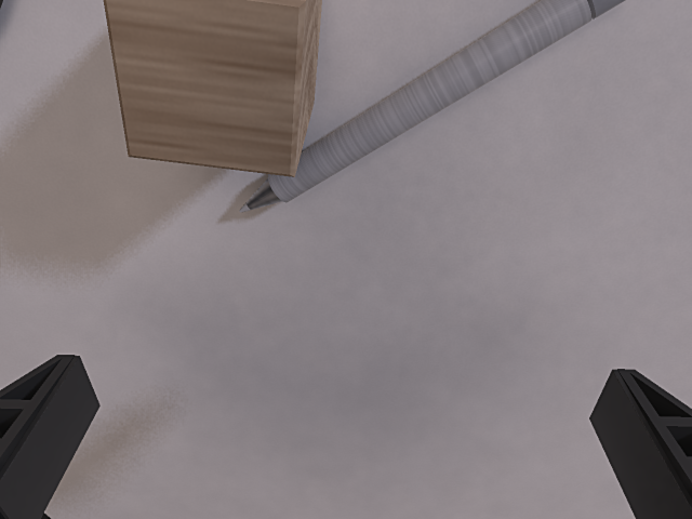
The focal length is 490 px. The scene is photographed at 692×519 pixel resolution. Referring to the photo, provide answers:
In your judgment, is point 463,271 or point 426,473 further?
point 426,473

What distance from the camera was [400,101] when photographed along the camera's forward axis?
5.55 inches

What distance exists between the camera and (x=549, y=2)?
0.412 ft

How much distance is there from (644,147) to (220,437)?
231mm

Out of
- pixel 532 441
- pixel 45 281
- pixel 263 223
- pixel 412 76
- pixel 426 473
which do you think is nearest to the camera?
pixel 412 76

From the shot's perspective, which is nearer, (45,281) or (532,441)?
(45,281)

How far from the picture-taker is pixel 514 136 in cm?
15.6

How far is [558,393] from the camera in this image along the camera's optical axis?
0.749ft

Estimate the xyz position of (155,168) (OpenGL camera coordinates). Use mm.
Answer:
(-65, 31, -167)

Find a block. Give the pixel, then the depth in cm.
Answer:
(216, 80), 9.8 cm

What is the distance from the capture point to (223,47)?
94mm

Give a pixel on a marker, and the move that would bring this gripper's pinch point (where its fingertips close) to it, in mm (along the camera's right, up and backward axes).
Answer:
(433,93), offset (25, 72, -39)

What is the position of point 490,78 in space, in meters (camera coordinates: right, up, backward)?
(0.040, 0.050, -0.136)

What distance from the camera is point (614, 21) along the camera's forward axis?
0.135 metres

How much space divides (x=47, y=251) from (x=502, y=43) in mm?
176

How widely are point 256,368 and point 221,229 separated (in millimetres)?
76

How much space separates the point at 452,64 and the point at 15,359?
0.228m

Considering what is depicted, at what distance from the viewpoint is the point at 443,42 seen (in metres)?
0.140

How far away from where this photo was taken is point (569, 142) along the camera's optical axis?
15.6cm
